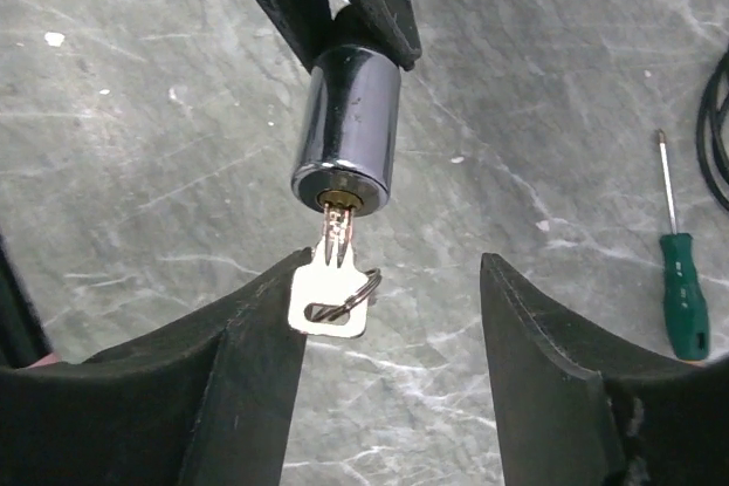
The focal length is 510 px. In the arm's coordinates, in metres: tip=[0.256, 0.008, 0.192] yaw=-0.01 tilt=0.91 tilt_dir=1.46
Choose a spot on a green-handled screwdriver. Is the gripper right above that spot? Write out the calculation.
Green-handled screwdriver: at (685, 307)
Spot straight below the gripper: (370, 241)
Offset right in the image ≈ 0.210 m
Offset up in the image ≈ -0.045 m
Image right, in the arm's axes = (cos(yaw), sin(yaw)) = (cos(-0.01), sin(-0.01)) = (1.000, -0.010)
Image up, in the arm's axes = (-sin(yaw), cos(yaw)) = (0.010, 1.000)
Move = offset right * image right + offset up * image up = 0.210 * (1.000, -0.010) + (-0.045) * (0.010, 1.000) = (0.210, -0.047) m
Target = tip + move = (0.256, 0.008) + (0.210, -0.047) = (0.466, -0.039) m
Distance to move = sqrt(0.210^2 + (-0.047)^2) = 0.215 m
Lined up (within 0.02 m)? 0.215 >= 0.02, so no
